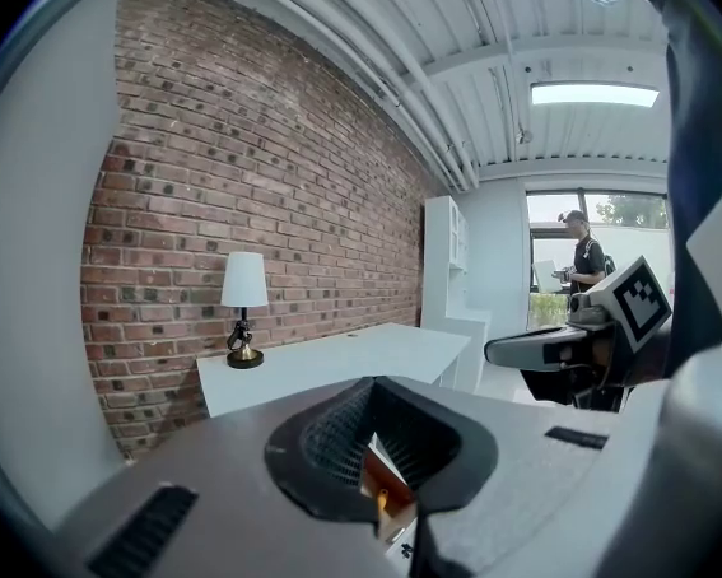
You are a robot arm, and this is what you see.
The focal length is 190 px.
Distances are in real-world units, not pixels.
* **Euclidean point (401, 227)–point (335, 182):** 0.8 meters
* **Euclidean point (490, 196)–point (378, 127):** 2.2 meters
* **Euclidean point (420, 310)–point (326, 330):** 1.3 meters
* **farther item, point (378, 127) vs point (326, 330):** Point (378, 127)
* **camera-to-point (469, 190) distance:** 2.7 meters
* **which farther point (420, 310) or point (335, 182):** Point (420, 310)
